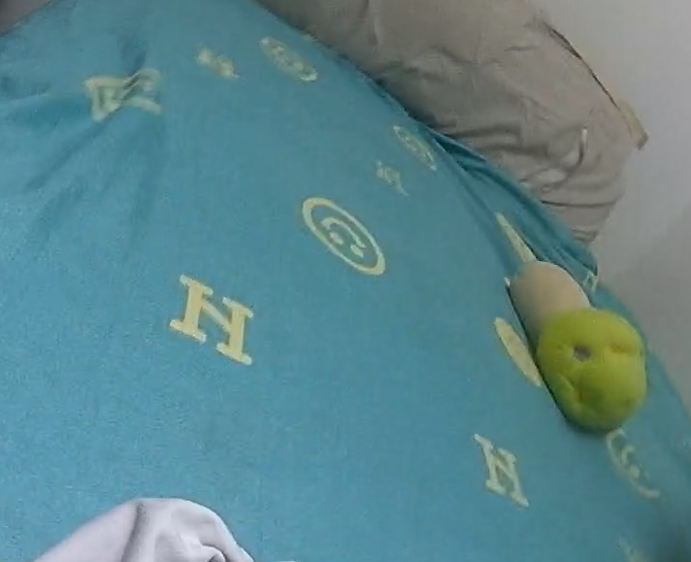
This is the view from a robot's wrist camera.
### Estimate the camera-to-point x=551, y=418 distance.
0.595 m

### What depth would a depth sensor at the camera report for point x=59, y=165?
0.347 m

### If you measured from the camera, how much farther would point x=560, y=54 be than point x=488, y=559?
0.724 m

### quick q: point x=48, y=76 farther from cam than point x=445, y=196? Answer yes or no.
no

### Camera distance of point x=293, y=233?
0.477 m

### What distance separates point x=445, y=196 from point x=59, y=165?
0.560 m

